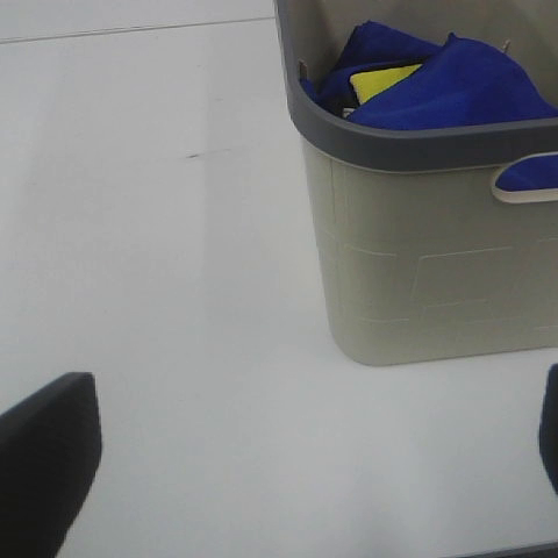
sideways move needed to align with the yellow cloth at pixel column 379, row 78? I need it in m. 0.061 to the right
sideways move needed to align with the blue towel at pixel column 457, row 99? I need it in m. 0.114 to the right
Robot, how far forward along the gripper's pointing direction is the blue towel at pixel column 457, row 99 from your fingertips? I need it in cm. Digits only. 35.1
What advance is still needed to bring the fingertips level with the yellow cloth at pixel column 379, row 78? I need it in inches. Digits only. 16.0
